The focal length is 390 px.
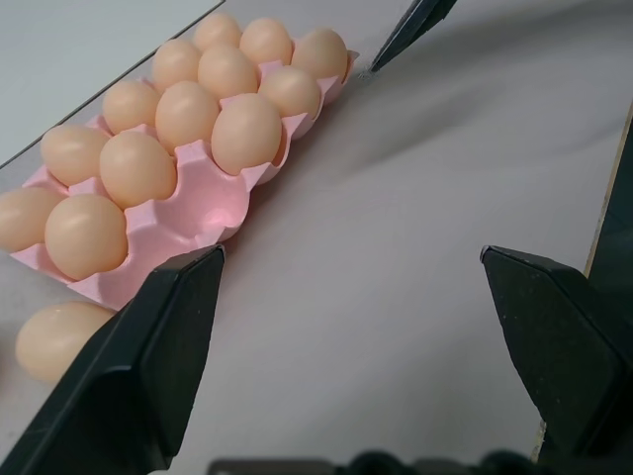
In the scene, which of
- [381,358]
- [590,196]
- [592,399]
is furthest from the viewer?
[590,196]

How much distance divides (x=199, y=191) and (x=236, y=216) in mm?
28

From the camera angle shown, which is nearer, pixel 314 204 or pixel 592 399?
pixel 592 399

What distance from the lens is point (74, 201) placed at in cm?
18.8

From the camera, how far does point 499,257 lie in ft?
0.310

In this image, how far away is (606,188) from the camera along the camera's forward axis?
8.30 inches

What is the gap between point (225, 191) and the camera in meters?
0.211

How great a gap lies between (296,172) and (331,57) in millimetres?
80

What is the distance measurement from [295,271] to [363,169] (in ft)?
0.265

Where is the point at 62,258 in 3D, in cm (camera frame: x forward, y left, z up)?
(18.2, 12.0, -0.9)

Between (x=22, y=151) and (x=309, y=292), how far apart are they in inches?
10.29

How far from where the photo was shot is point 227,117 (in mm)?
211

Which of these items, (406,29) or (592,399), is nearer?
(592,399)

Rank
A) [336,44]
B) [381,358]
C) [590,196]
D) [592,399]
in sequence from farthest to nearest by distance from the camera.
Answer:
1. [336,44]
2. [590,196]
3. [381,358]
4. [592,399]

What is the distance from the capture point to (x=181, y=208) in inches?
8.19

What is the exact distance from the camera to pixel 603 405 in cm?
6.1

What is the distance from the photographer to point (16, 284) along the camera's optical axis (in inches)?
8.79

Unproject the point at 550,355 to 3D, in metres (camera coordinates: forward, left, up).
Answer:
(0.075, -0.045, -0.022)

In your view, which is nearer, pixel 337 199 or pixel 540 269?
pixel 540 269

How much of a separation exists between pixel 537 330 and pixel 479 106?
219mm

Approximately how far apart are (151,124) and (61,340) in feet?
0.437

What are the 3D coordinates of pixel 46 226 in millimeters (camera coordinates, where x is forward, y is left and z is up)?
(185, 130, 7)

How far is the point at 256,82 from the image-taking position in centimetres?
25.5
